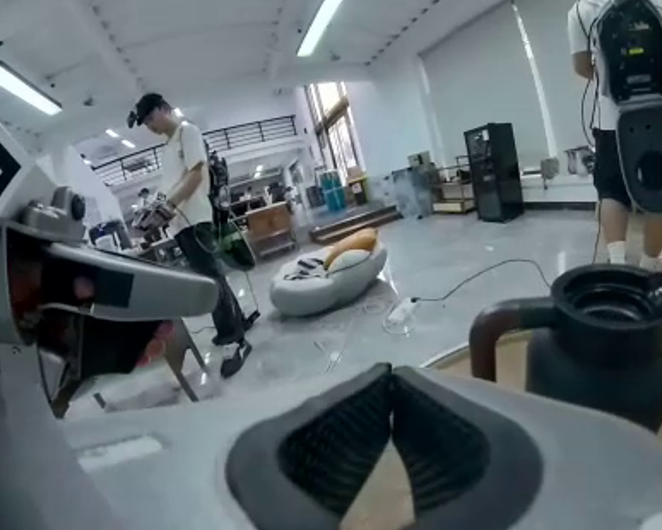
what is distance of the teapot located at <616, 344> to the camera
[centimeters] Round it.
10
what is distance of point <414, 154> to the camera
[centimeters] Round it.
399
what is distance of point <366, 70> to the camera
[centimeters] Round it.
401
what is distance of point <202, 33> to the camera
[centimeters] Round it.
224
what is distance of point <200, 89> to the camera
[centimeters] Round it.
345
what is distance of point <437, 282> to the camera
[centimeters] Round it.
164
